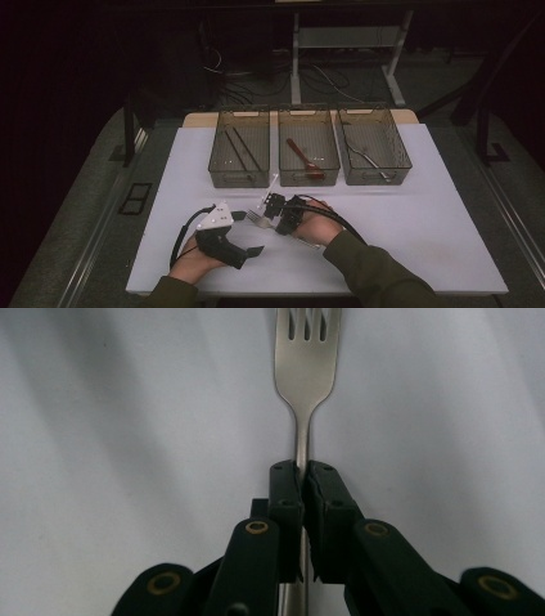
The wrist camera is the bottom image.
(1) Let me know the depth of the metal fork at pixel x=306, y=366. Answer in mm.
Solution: 112
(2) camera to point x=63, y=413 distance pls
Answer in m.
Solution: 0.112
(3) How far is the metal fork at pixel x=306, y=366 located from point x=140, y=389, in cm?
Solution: 6.7
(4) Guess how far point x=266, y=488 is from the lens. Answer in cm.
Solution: 11.4
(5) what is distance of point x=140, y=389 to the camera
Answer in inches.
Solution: 4.4
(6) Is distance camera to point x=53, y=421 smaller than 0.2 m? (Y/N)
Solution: Y
